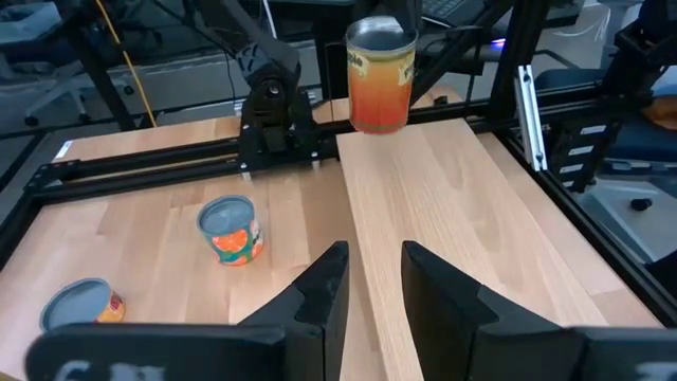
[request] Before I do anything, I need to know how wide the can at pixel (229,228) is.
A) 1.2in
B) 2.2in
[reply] B
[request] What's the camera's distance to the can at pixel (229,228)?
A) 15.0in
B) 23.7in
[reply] A
